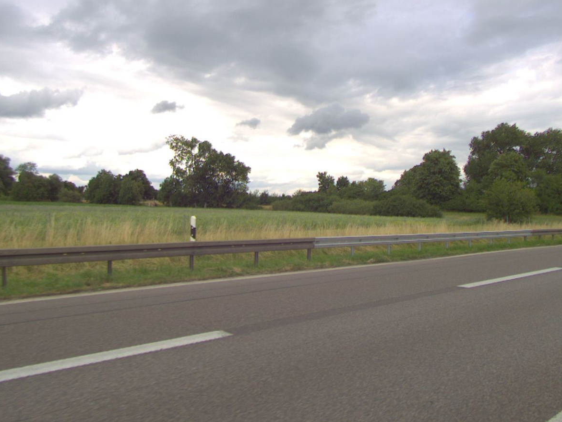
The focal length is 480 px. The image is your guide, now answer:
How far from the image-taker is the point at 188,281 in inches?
382

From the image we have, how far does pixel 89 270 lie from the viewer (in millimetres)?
11068

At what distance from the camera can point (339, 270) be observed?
40.3 feet

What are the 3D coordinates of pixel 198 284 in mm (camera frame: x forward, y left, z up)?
(9468, 1665, -1408)

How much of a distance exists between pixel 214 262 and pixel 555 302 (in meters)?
7.63

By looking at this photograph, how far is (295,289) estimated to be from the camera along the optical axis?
30.1ft

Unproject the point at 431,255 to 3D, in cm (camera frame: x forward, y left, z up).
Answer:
(1658, -509, -147)

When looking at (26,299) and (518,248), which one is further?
(518,248)

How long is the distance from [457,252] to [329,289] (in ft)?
34.9

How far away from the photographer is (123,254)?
9.47 m

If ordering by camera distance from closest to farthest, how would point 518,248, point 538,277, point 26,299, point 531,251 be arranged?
point 26,299, point 538,277, point 531,251, point 518,248

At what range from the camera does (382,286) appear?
9723 millimetres

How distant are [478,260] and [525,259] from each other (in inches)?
73.4

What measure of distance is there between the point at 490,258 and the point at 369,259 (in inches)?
176

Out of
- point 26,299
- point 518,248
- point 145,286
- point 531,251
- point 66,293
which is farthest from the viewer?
point 518,248

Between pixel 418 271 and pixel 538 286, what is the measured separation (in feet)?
9.32

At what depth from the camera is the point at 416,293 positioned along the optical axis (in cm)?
897

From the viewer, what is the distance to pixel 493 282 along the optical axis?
10523 mm

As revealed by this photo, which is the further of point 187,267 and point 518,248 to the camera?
point 518,248

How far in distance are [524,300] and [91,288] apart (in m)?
7.67

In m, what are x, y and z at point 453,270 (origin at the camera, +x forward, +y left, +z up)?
(12.61, -4.44, -1.48)

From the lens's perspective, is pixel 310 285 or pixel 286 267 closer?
pixel 310 285

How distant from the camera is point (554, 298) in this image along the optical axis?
876 centimetres
